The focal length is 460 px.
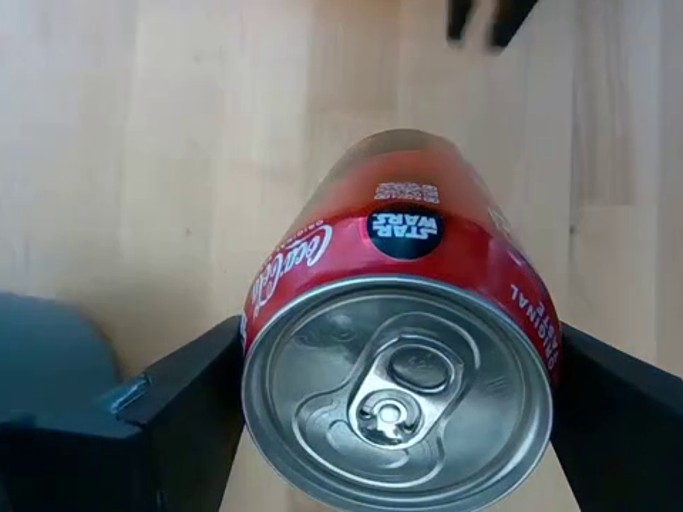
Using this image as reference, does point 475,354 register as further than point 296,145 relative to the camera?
No

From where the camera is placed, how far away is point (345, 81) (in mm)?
246

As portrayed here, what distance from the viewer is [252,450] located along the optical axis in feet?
0.761

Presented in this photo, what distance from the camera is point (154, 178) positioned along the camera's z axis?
0.242 m

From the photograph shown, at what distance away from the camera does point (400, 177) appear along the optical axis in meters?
0.101

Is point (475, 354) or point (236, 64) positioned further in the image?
point (236, 64)

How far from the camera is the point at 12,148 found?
0.242 meters

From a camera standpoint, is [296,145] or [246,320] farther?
[296,145]

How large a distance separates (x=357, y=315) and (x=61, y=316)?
182 millimetres

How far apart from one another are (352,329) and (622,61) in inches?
10.06

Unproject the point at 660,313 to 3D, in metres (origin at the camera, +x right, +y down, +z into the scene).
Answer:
(0.166, 0.030, 0.241)

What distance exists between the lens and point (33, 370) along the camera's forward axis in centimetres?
15.8

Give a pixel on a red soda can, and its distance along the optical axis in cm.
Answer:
(403, 370), 8.2 cm

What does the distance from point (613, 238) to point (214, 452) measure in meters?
0.236

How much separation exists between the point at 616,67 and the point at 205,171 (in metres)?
0.228

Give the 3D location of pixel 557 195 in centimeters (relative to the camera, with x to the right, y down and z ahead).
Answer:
(11.3, -3.2, 24.4)

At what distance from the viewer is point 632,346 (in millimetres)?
239

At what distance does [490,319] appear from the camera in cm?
7.6
